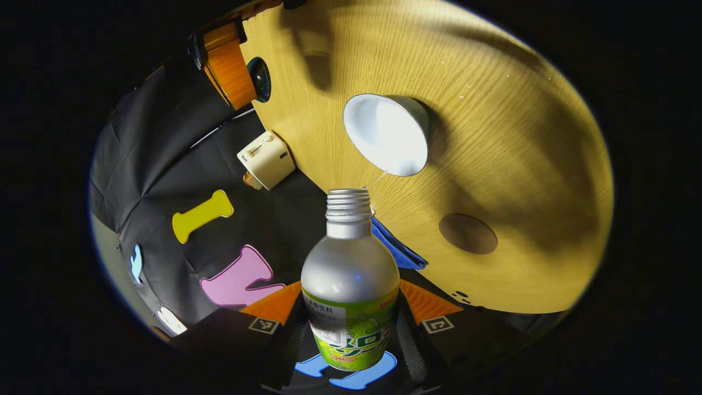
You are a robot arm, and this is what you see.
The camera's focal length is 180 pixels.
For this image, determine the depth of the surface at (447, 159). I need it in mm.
Approx. 165 millimetres
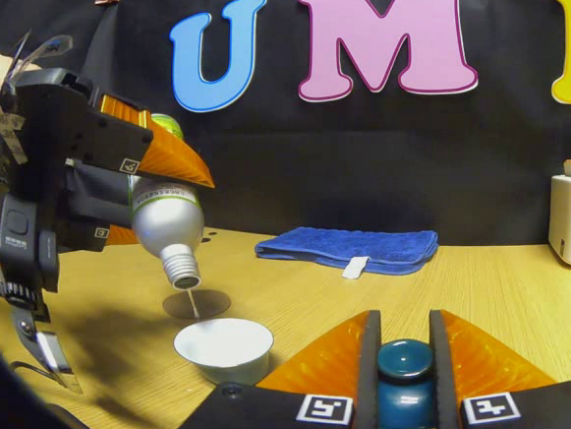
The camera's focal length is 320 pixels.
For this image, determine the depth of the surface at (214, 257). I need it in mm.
Approx. 682 millimetres
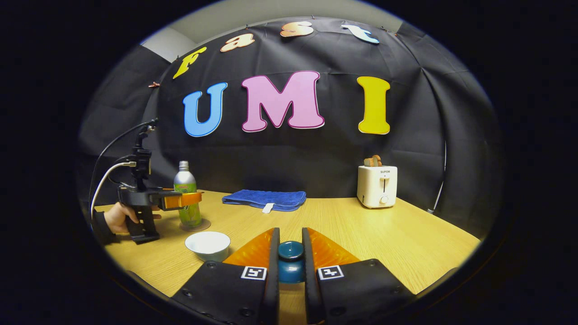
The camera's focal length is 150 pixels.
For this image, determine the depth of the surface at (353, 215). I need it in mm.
Approx. 403 millimetres
